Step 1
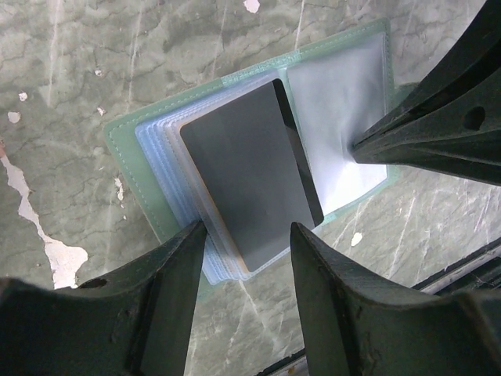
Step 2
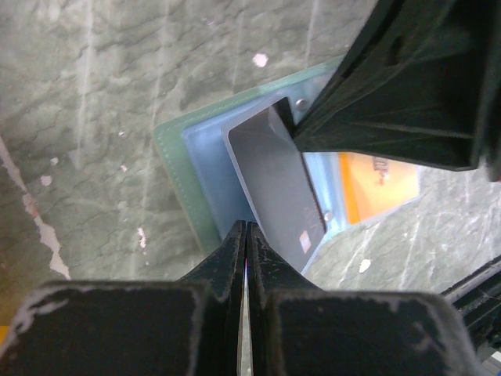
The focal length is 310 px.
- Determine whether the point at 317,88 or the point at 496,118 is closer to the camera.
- the point at 496,118
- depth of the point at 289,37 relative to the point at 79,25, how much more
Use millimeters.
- 37 mm
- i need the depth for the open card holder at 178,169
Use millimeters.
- 148 mm
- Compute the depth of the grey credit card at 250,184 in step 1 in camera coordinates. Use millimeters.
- 154 mm
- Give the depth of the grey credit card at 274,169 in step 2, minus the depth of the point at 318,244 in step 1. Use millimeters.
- 41 mm
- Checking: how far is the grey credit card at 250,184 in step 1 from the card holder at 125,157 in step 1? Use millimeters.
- 60 mm
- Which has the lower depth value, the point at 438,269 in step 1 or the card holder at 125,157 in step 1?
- the card holder at 125,157 in step 1
